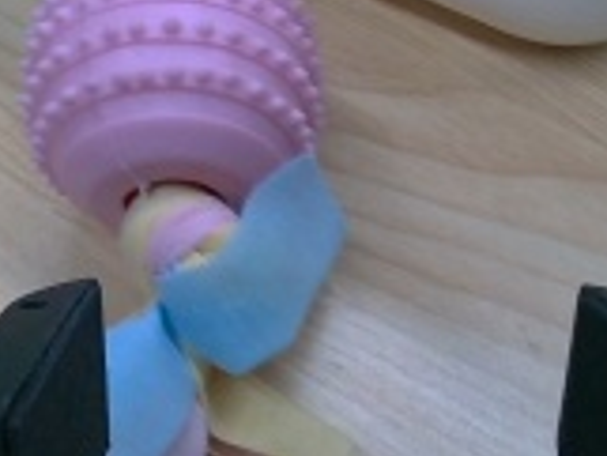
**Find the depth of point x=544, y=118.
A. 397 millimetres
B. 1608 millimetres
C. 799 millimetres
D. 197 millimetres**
D

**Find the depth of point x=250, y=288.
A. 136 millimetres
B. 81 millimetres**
A

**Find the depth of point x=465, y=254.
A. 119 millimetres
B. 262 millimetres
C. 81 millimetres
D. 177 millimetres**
D

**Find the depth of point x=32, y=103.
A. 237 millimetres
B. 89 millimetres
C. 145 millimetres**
C

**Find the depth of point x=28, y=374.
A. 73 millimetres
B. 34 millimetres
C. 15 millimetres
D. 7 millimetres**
A

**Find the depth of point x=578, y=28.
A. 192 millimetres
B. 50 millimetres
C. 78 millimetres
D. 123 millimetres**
A

